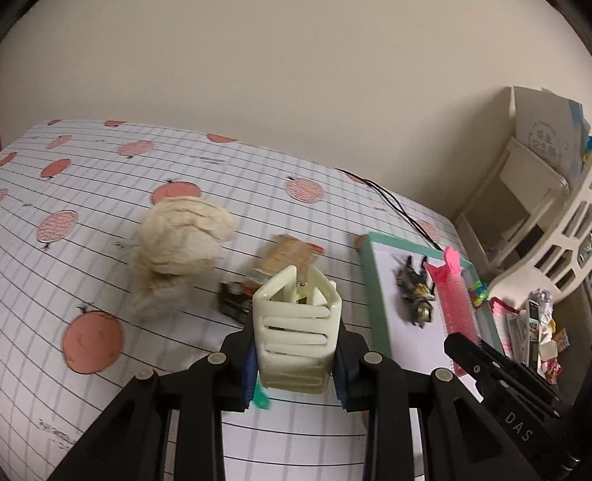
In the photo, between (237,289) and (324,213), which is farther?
(324,213)

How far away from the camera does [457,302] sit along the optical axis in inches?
6.30

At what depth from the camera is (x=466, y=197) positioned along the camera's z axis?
21.05 inches

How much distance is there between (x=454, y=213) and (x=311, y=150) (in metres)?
0.43

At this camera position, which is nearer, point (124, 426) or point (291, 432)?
point (124, 426)

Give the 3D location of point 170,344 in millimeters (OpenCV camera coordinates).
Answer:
(-107, 87, 170)

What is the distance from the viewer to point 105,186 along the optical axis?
0.26 m

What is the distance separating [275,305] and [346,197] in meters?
0.35

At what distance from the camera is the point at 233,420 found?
143 millimetres

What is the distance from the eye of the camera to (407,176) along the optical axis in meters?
0.53

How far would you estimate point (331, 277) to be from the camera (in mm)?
274

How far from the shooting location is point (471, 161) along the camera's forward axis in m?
0.47

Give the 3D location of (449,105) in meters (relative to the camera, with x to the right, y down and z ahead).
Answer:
(0.338, -0.303, 0.390)

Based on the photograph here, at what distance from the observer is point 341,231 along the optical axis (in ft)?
1.11

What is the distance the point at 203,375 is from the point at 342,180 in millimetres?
427
